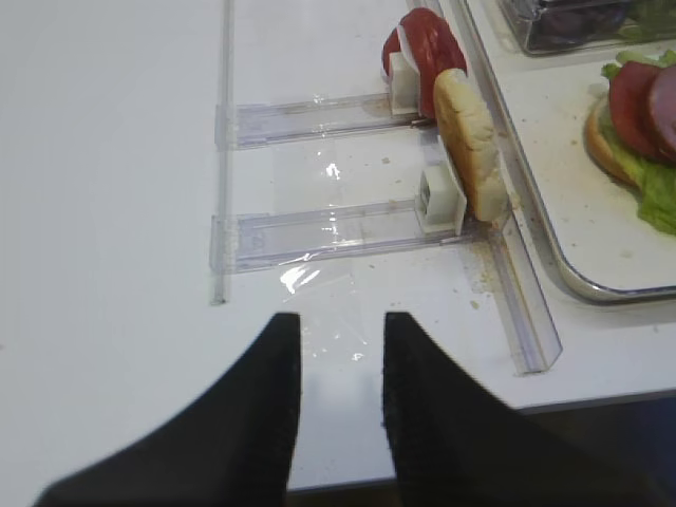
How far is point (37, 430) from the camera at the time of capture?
0.277 metres

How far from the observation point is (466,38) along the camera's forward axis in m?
0.426

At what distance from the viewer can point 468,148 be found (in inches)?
10.33

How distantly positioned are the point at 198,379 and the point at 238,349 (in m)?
0.026

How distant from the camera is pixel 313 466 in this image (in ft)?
0.848

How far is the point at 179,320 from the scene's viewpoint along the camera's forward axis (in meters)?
0.306

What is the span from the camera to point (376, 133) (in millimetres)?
378

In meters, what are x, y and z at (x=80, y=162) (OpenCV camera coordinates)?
(-0.189, -0.049, 0.381)

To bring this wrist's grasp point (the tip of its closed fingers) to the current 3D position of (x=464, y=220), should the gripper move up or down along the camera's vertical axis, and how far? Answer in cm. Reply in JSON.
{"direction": "up", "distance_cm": 3.4}

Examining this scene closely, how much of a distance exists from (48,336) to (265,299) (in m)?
0.128

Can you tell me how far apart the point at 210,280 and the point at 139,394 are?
74mm

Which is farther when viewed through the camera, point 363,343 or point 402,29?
point 402,29

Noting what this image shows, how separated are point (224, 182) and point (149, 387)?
0.144 meters

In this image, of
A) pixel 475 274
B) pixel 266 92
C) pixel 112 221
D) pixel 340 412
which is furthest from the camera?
pixel 266 92

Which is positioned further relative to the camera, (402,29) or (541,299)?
(402,29)

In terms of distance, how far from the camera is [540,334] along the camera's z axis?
0.944ft

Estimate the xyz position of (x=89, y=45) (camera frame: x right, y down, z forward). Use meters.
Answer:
(-0.219, -0.161, 0.458)

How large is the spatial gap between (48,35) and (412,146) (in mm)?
352

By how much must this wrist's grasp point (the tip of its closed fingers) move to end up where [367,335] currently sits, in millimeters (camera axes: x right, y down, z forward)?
(15, 32, 173)

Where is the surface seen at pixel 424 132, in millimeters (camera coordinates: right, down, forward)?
(61, -70, 375)

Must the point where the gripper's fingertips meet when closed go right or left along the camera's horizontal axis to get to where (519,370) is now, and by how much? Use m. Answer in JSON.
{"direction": "right", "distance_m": 0.095}

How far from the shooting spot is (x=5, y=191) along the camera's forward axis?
37.1 centimetres

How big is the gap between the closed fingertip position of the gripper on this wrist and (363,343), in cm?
17.4

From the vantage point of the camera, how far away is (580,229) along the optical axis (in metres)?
0.320

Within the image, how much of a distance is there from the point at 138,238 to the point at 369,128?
0.583 feet

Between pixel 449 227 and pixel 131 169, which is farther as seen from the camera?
pixel 131 169

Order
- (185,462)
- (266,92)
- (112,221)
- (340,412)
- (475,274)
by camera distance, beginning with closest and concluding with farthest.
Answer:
(185,462)
(340,412)
(475,274)
(112,221)
(266,92)
